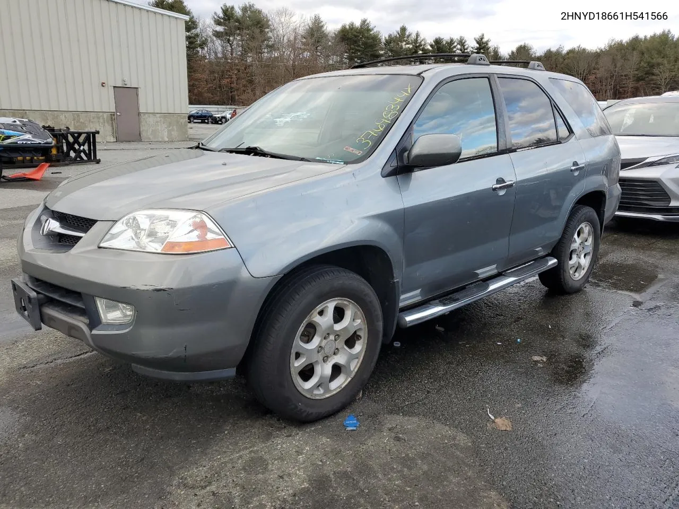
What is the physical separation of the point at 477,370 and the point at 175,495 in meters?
2.00

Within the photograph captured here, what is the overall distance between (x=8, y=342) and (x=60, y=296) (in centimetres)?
150

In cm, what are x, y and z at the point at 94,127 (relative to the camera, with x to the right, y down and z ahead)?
(-1082, -562, 2411)

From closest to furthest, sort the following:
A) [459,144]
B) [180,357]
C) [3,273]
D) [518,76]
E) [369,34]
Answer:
[180,357]
[459,144]
[518,76]
[3,273]
[369,34]

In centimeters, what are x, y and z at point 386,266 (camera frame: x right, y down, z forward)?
(26, 7, 299)

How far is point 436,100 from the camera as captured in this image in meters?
3.37

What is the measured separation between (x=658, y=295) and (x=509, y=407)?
2902mm

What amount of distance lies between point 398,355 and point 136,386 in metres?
1.65

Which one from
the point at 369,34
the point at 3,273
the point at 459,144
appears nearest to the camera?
the point at 459,144

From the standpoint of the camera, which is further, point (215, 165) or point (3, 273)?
point (3, 273)

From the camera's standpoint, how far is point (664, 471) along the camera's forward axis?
2.51 metres

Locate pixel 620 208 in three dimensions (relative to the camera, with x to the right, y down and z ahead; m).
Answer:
(3.91, -0.64, 7.60)

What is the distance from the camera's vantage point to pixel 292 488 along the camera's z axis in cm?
231

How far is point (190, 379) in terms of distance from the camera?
7.88 feet

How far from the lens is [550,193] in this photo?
4.09 metres

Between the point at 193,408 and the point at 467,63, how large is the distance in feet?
9.41

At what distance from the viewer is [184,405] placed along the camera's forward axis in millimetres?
2936

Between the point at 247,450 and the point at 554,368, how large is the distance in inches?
82.5

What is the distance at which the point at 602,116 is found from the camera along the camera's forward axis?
512cm

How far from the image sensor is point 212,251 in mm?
2283

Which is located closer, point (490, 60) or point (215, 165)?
point (215, 165)

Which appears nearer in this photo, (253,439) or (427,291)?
(253,439)

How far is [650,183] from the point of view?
23.6ft
